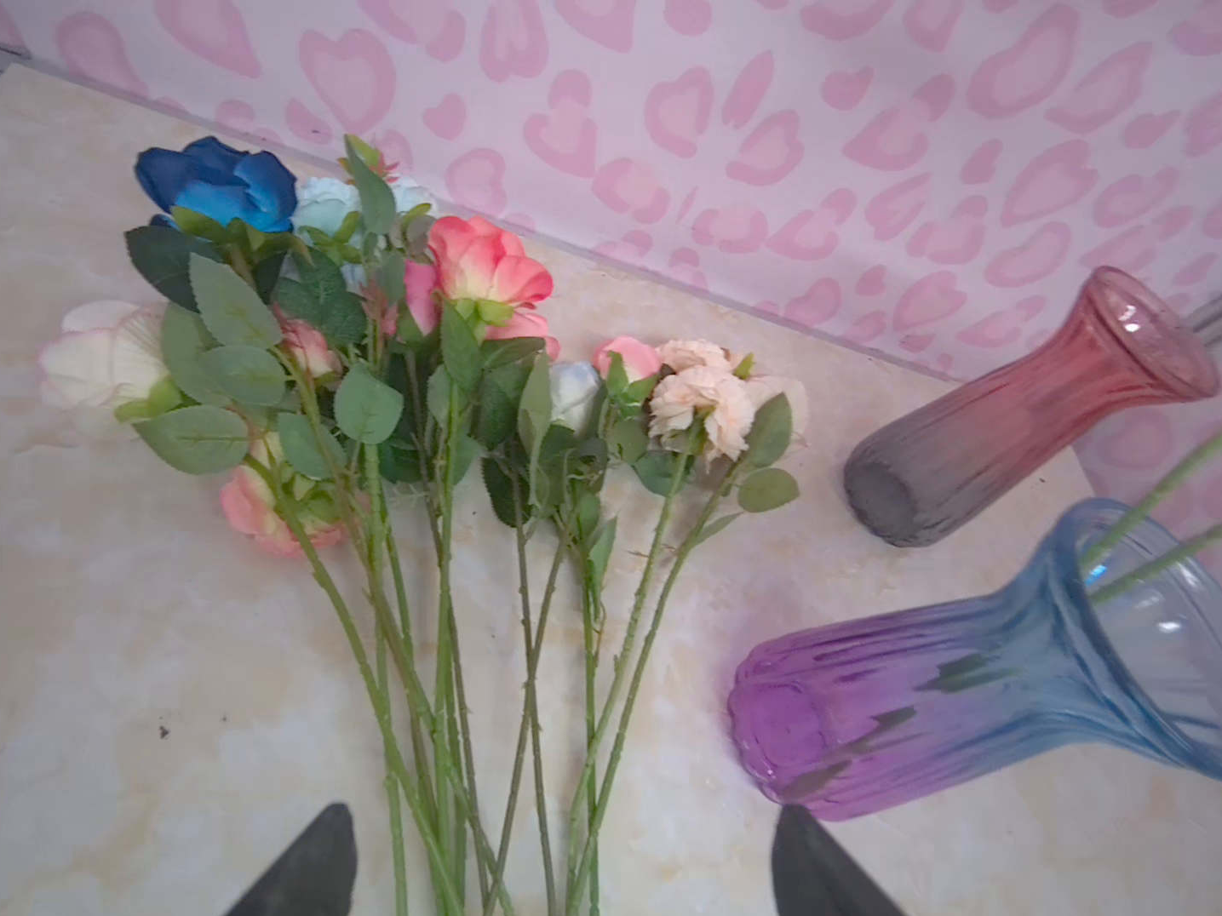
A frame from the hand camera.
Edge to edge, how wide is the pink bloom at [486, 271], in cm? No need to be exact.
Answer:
5cm
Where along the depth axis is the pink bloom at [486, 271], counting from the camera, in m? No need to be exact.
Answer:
0.37m
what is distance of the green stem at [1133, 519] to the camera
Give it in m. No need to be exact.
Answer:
0.23m
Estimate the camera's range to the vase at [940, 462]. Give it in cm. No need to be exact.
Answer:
45cm
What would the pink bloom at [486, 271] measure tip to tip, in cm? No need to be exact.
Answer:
7cm
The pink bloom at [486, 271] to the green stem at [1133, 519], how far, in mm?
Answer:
345mm
